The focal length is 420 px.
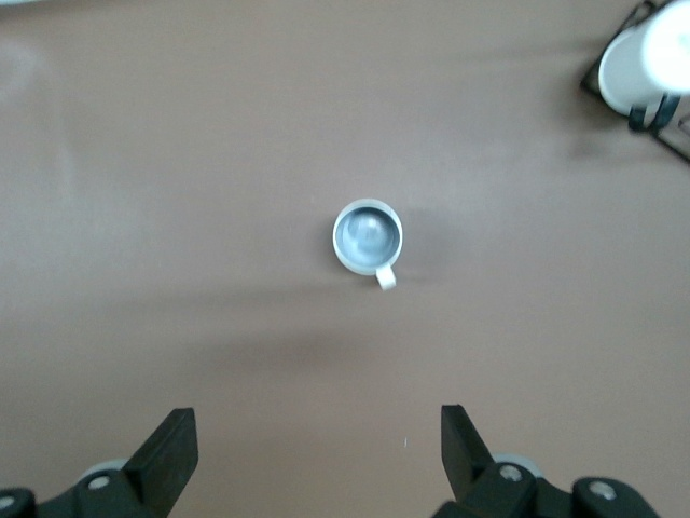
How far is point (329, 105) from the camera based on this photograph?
1.863 ft

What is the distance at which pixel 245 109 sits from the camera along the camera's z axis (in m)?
0.575

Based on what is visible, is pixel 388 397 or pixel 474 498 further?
pixel 388 397

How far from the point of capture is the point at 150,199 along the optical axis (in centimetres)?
59.3

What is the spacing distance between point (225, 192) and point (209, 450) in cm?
38.2

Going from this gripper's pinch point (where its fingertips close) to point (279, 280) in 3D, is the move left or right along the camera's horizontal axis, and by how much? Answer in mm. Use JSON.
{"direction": "left", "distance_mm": 85}

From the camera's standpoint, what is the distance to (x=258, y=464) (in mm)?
616

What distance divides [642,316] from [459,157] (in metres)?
0.333

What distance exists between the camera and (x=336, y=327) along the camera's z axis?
59.3cm

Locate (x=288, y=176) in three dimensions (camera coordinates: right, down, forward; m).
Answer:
(-0.082, -0.117, 0.580)

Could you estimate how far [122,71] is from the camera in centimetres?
58.0

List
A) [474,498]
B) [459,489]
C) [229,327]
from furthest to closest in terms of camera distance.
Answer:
[229,327] > [459,489] > [474,498]

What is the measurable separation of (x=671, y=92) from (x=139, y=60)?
0.646 metres

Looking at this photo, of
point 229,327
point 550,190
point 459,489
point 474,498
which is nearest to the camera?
point 474,498

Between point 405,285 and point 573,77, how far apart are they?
1.160 feet

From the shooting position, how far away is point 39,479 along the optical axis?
25.12 inches

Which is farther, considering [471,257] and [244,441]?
[244,441]

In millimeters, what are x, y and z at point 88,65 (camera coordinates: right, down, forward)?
(-365, -275, 582)

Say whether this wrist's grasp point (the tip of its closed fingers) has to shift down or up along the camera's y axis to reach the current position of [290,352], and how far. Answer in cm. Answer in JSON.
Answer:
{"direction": "down", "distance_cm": 7.2}

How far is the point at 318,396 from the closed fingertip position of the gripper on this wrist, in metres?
0.460

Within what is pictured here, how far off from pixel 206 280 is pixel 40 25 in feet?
1.394

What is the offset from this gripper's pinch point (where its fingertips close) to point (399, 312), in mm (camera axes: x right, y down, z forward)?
(83, 13, 422)

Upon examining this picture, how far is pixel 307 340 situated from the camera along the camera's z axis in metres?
0.597

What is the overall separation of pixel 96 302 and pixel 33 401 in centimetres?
18.7

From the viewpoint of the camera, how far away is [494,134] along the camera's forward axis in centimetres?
55.9

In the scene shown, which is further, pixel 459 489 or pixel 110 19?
pixel 110 19

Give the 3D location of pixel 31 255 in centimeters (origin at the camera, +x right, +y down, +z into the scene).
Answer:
(-46.6, -0.8, 60.9)
